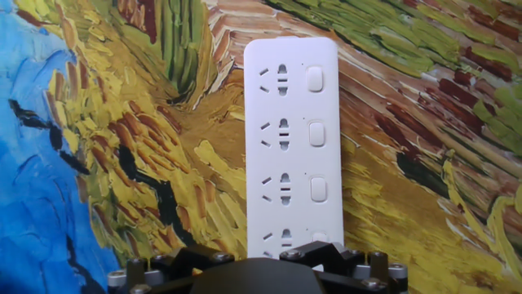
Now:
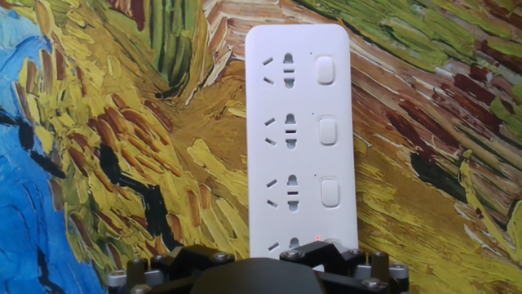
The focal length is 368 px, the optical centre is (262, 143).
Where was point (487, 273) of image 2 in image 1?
[467, 264]
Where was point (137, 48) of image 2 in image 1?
[150, 59]
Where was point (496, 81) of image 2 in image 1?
[479, 85]
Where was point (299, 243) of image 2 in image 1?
[291, 234]
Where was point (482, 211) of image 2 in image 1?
[463, 207]
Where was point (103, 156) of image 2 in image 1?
[121, 155]
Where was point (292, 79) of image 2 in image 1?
[285, 88]
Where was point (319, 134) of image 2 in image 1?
[309, 136]
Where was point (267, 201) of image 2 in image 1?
[263, 196]
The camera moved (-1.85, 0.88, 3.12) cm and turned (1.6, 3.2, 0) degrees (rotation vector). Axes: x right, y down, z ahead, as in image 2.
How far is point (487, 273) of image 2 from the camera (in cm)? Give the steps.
Same point in image 1: (467, 264)
Lens distortion: small
Corrected for the turn = (467, 264) rotated by (-1.6, -3.2, 0) degrees = (443, 272)
Disparity in x = 443 - 487 = -44 px
Pixels from centre = 443 - 262 = 181 px
Depth = (focal length * move right - pixels from centre * move ahead) / disparity = (368 * (-1.85) - 181 * 3.12) / (-44) = (-680.8 - 564.72) / (-44) = -1245.52 / (-44) = 28.3 cm
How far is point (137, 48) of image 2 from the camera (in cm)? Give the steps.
Same point in image 1: (150, 59)
Lens distortion: small
Corrected for the turn = (150, 59) rotated by (-1.6, -3.2, 0) degrees = (128, 68)
Disparity in y = 68 - 48 = 20 px
Pixels from centre = 68 - 143 = -75 px
Depth = (focal length * move down - pixels from centre * move ahead) / disparity = (368 * 0.88 - (-75) * 3.12) / 20 = (323.84 - (-234)) / 20 = 557.84 / 20 = 27.9 cm
